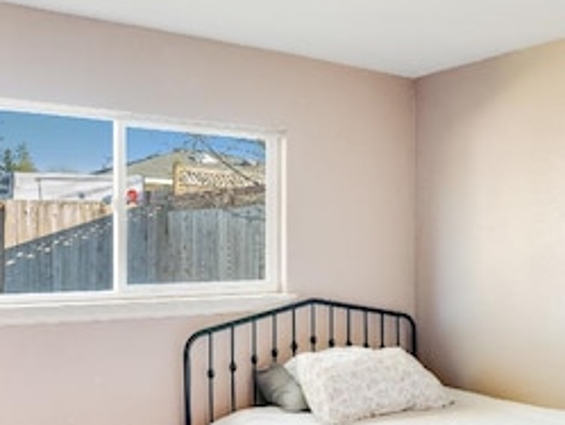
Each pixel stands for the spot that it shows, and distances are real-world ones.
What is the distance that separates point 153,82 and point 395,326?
6.51ft

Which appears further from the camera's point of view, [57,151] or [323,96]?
[323,96]

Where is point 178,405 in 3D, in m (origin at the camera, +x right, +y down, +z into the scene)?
(-0.51, 0.95, 3.47)

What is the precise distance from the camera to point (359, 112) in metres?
4.21

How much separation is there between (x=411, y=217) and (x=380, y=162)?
0.40 m

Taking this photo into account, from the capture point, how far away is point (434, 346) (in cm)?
421

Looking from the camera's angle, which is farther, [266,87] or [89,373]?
[266,87]

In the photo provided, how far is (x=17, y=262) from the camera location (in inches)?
126

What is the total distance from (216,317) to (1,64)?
1527mm

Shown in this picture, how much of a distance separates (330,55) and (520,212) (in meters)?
1.31

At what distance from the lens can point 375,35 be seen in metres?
3.60

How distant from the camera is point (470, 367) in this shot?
399cm

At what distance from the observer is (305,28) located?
11.4 ft

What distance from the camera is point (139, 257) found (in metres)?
3.53

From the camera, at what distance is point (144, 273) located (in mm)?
3538

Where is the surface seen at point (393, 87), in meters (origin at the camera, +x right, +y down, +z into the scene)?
(0.66, -0.73, 4.37)

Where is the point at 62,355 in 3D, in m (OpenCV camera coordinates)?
(-0.98, 0.64, 3.15)

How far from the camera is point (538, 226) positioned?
369 centimetres

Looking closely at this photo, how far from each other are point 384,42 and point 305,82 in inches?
19.9

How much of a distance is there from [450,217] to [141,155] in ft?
5.87
